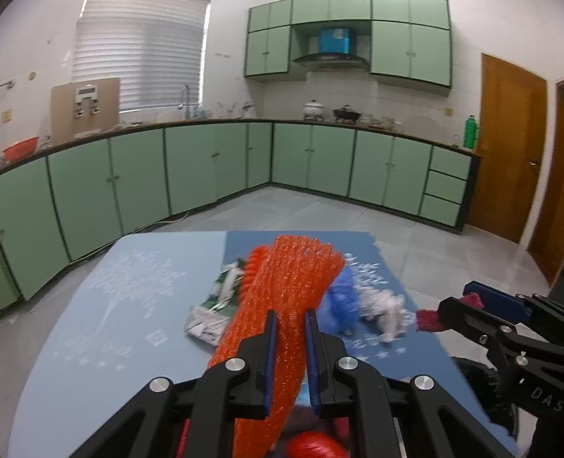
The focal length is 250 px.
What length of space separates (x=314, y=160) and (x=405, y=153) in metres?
0.910

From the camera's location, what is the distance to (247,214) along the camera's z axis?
2.015 m

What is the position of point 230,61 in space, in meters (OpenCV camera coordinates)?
(-0.610, -1.967, 2.366)

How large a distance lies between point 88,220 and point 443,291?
2150 mm

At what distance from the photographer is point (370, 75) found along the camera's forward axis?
1.946 m

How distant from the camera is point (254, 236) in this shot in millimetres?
522

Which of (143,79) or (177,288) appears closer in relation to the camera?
(177,288)

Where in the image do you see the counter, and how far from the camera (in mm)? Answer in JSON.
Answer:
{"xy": [88, 321], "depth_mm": 259}

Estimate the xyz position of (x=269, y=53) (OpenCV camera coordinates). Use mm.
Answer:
(-156, -2045, 2343)

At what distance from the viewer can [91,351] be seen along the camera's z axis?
0.216 metres

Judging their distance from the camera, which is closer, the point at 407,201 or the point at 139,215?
the point at 139,215

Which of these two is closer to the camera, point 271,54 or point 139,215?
point 139,215

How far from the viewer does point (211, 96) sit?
2.340 metres

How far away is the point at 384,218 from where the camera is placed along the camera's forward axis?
206.5 cm

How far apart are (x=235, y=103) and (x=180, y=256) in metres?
2.715

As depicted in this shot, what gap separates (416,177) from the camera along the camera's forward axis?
1949mm

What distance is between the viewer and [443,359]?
0.231m

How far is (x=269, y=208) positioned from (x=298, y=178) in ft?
2.191

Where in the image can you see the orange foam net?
[286, 293]
